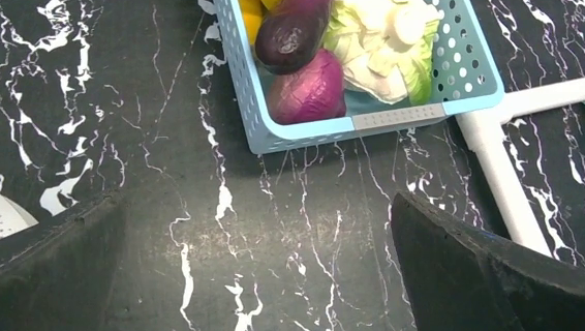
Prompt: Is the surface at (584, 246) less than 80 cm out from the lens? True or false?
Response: true

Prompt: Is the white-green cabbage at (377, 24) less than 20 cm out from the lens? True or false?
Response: false

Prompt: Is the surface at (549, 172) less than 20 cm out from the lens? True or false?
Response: false

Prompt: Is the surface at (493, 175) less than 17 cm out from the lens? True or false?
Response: false

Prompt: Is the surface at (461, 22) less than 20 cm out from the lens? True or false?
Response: false

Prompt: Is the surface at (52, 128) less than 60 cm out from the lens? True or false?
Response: true

